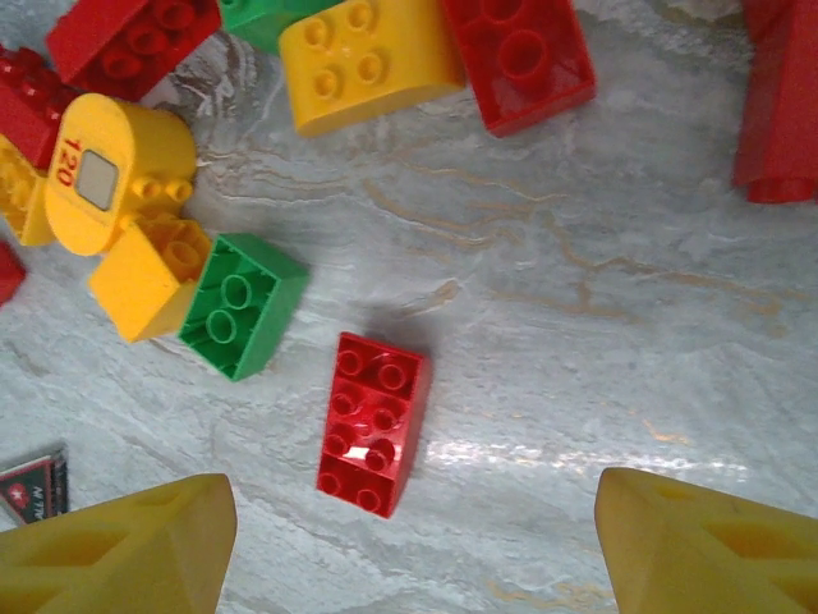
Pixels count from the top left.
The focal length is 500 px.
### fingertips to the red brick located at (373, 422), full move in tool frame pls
Left: 0.5 in, down: 1.5 in, forward: 2.8 in

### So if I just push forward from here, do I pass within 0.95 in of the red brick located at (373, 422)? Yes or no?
No

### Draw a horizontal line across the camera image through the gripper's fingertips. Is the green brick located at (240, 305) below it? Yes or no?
No

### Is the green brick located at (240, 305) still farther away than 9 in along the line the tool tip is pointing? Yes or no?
No

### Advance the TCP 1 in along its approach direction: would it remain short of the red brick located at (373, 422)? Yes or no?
Yes

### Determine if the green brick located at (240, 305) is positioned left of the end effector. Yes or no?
Yes

